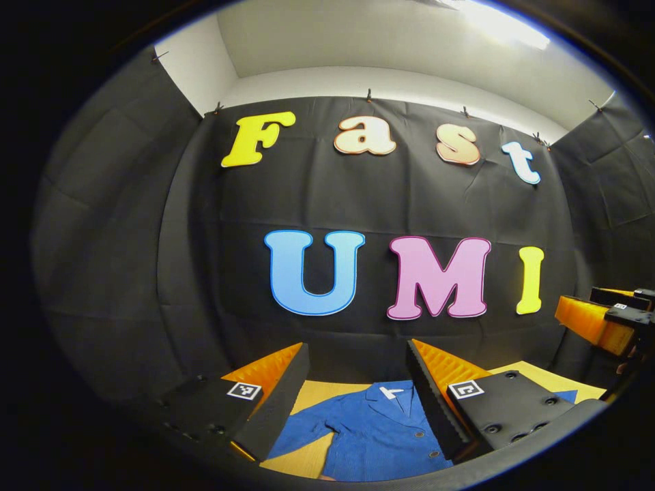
Where along the depth axis is the yellow tabletop at pixel x=312, y=399, counting from the camera, in cm? Digits only. 55.0
Where along the depth axis is point x=379, y=191, counting from the camera, in cm? Digits only. 68.4
Where along the depth axis is point x=267, y=344, counting from the camera, in cm? Digits only. 71.3
Where along the depth axis is point x=426, y=102, counting from the camera, in cm? Digits only. 76.4
Where along the depth axis is point x=205, y=339, counting from the camera, in cm? Digits only. 70.2
Where along the depth axis is point x=311, y=148, counting from the camera, in cm? Digits only. 73.5
